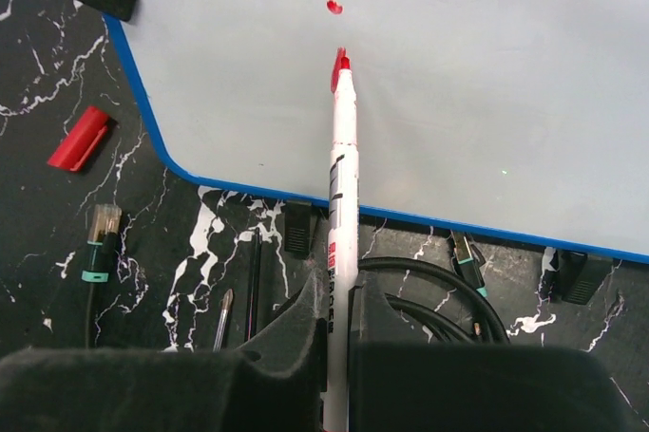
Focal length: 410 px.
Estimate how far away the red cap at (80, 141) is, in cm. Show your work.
Real size ≈ 4.0 cm
Edges: (60, 168), (103, 112)
Size in the image = √((103 − 60)² + (168 − 112)²) = 71 px
Distance = focal length × real size ÷ size in the image = 410 × 4.0 ÷ 71 = 23.1 cm
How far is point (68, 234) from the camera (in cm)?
24.1
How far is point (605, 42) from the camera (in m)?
0.13
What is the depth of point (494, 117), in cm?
16.0
